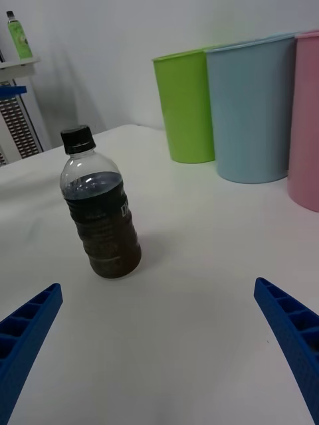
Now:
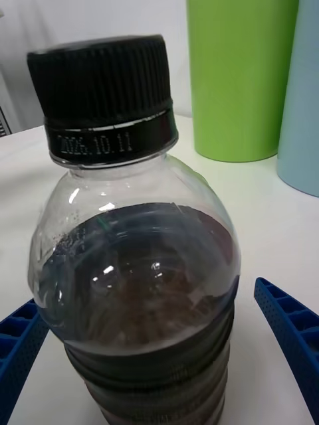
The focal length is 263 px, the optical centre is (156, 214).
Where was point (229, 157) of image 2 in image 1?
[187, 161]
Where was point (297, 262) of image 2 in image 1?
[199, 214]
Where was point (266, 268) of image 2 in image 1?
[182, 217]
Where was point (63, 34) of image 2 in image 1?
[85, 73]
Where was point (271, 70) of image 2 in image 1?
[204, 105]
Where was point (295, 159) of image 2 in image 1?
[217, 159]
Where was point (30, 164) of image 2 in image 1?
[58, 170]
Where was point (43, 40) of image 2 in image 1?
[70, 77]
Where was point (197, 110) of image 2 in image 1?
[165, 130]
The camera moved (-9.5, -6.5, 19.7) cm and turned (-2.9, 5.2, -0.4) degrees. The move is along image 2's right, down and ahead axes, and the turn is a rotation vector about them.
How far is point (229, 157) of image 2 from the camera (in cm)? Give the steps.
Match in image 1: (187, 161)
Lens distortion: small
With the camera's turn undone = (187, 161) rotated by (2.9, -5.2, 0.4) degrees = (164, 148)
Shift in x = 164 - 229 = -65 px
Pixels from centre = 164 - 156 = 8 px
Depth = (focal length · move right - pixels from centre · move ahead) / shift = (263 · (-9.5) - 8 · 19.7) / (-65) = (-2498.5 - 157.6) / (-65) = -2656.1 / (-65) = 40.9 cm
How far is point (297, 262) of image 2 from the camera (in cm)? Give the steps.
Match in image 1: (199, 214)
Lens distortion: small
With the camera's turn undone = (199, 214) rotated by (2.9, -5.2, 0.4) degrees = (175, 201)
Shift in x = 175 - 297 = -122 px
Pixels from centre = 175 - 156 = 19 px
Depth = (focal length · move right - pixels from centre · move ahead) / shift = (263 · (-9.5) - 19 · 19.7) / (-122) = (-2498.5 - 374.3) / (-122) = -2872.8 / (-122) = 23.5 cm
